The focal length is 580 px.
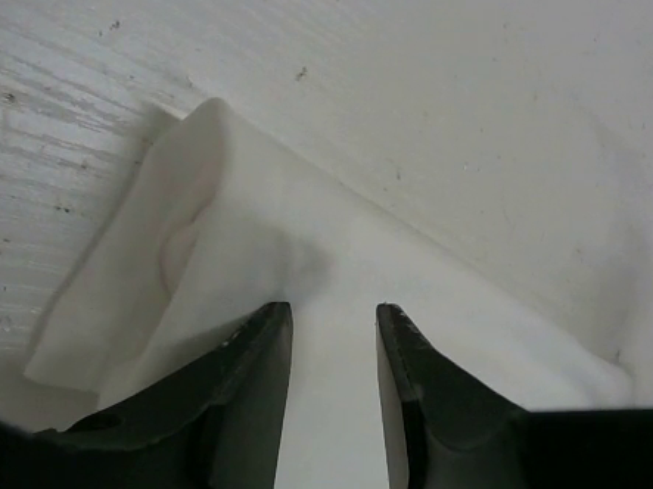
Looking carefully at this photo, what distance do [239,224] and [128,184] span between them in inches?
1.07

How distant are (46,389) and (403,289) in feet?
0.394

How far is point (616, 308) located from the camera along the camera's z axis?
0.382 meters

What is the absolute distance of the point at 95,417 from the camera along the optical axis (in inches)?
3.11

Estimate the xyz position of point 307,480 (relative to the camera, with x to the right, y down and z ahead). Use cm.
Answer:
(-0.6, 7.6, 18.3)

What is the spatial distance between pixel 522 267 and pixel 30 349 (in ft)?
0.728

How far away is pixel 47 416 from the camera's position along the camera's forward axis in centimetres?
12.8

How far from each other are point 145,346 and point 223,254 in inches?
1.13

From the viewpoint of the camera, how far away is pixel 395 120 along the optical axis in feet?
0.658

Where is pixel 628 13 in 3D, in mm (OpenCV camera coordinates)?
(185, -142, 344)

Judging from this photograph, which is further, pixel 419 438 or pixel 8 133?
pixel 8 133

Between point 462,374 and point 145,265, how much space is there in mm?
81

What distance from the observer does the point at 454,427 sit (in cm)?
7.0

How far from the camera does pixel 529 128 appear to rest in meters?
0.270

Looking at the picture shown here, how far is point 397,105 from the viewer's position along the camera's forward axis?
200mm

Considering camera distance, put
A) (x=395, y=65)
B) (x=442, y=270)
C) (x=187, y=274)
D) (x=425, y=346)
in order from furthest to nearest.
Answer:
(x=442, y=270)
(x=395, y=65)
(x=187, y=274)
(x=425, y=346)

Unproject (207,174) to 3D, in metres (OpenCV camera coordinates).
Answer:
(-0.028, -0.016, 0.137)

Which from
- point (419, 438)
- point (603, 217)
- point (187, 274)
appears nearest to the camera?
point (419, 438)

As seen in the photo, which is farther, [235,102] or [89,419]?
[235,102]

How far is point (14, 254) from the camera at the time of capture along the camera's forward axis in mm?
120

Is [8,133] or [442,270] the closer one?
[8,133]

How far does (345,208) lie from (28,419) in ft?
0.331

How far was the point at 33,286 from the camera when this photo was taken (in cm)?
12.3
